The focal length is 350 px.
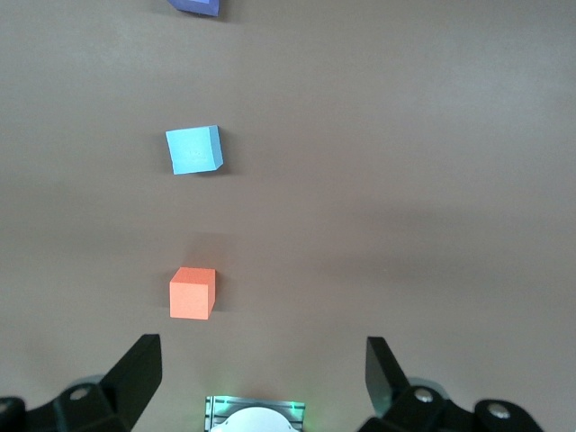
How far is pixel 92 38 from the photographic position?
1.613 feet

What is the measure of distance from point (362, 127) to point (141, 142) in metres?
0.34

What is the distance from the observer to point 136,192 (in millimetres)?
556

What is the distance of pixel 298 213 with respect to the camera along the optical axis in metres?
0.57

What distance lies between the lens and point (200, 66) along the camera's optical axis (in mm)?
505

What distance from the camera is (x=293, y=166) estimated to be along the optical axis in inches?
21.58

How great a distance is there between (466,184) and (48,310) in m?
0.75

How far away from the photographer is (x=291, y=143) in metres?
0.54

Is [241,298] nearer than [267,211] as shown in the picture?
No

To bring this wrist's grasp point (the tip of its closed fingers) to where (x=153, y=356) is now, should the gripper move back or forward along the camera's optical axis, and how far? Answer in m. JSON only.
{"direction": "back", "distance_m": 0.021}

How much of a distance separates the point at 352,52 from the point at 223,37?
0.19 meters

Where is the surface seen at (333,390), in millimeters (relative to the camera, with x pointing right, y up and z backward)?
(84, -335, -672)

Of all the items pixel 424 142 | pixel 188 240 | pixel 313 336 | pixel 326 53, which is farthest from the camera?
pixel 313 336

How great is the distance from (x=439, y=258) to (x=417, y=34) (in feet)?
1.17

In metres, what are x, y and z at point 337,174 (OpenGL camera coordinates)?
(0.075, 0.069, -0.553)

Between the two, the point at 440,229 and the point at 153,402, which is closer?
the point at 440,229

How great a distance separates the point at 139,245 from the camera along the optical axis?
581 mm

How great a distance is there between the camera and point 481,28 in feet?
1.63

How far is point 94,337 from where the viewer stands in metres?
0.63

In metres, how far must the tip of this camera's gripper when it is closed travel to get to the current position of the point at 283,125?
0.42

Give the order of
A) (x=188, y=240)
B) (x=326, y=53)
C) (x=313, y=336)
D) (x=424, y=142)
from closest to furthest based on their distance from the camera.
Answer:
(x=326, y=53)
(x=424, y=142)
(x=188, y=240)
(x=313, y=336)

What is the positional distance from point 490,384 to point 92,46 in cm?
90.3

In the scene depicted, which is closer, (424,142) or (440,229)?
(424,142)

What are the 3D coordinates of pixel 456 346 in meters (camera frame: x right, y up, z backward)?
(0.311, -0.241, -0.646)

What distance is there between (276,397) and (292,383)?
4.4cm

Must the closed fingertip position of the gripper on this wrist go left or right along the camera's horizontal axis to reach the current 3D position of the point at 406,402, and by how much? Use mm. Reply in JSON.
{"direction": "right", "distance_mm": 45}

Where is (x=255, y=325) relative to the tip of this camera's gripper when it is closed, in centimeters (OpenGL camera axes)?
(-5.3, -13.5, -46.4)
